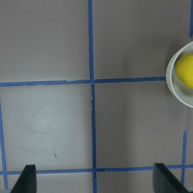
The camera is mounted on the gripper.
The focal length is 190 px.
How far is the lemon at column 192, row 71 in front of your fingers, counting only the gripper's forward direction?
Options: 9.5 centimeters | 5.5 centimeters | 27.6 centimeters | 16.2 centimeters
27.6 centimeters
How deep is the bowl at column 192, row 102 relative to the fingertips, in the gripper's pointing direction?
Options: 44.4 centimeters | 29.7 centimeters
29.7 centimeters
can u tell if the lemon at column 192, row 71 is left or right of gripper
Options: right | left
right
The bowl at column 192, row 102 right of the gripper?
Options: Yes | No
Yes
